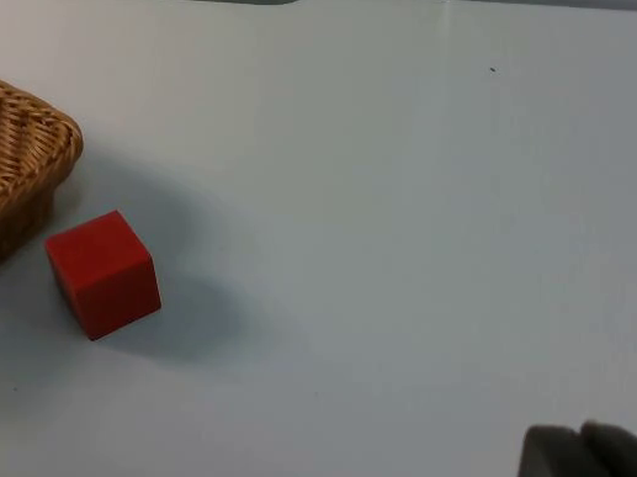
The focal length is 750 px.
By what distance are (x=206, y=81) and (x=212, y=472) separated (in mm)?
367

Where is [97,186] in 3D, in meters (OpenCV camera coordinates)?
(-0.165, -0.039, 0.560)

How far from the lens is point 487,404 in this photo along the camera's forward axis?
441 millimetres

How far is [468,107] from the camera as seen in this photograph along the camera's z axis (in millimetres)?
642

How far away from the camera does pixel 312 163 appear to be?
587 millimetres

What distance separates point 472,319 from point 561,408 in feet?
0.252

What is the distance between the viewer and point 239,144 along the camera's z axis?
599 millimetres

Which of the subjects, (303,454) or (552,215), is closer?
(303,454)

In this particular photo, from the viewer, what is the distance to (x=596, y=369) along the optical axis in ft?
1.515

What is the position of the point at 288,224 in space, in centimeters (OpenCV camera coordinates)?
(-2.1, -1.0, 54.0)

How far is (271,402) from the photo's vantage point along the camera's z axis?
1.432ft

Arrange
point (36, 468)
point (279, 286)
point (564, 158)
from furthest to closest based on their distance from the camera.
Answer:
point (564, 158), point (279, 286), point (36, 468)

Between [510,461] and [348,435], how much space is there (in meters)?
0.090

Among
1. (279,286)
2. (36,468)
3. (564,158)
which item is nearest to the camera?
(36,468)

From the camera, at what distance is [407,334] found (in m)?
0.475

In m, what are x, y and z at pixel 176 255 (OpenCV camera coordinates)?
(-0.098, 0.012, 0.515)

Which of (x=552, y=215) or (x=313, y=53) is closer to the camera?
(x=552, y=215)

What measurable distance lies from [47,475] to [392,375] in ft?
0.670

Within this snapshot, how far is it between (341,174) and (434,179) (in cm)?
7.0

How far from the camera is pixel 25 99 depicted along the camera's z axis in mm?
521

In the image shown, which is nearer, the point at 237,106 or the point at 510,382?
the point at 510,382

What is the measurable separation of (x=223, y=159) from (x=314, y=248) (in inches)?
4.61

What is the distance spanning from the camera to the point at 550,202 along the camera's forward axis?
564mm
